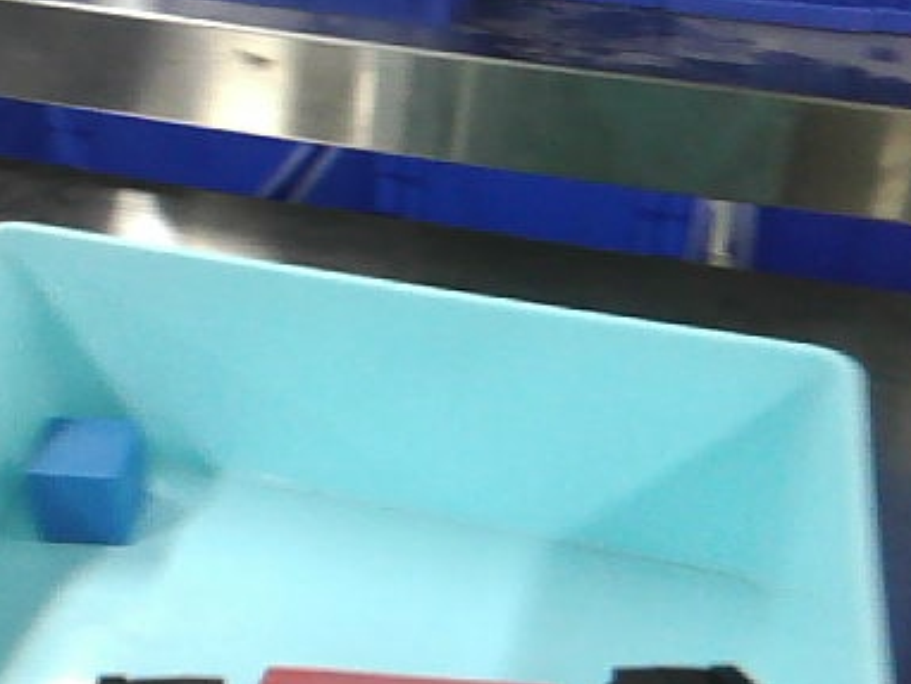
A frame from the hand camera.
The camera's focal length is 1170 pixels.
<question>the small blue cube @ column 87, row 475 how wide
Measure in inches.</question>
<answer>1.7 inches</answer>
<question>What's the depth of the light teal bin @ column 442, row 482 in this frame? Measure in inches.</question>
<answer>18.4 inches</answer>
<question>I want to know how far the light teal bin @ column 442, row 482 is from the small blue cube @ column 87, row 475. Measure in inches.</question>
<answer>5.3 inches</answer>
